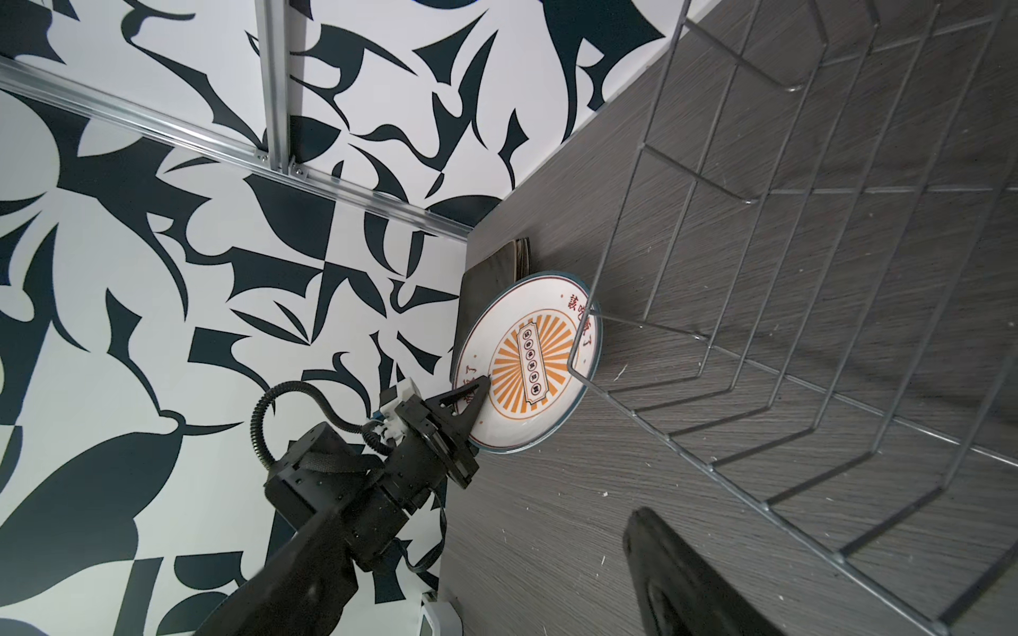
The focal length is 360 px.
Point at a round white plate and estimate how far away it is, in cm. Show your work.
Location: (517, 345)
Opposite edges: (518, 450), (523, 279)
Size in pixels = sqrt((523 - 518)^2 + (450 - 279)^2) = 171 px
Real size ≈ 19.3 cm
Depth = focal length * real size / size in pixels = 360 * 19.3 / 171 = 40.6 cm
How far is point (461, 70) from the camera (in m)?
0.493
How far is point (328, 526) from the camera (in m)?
0.085
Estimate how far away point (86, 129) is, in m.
0.583
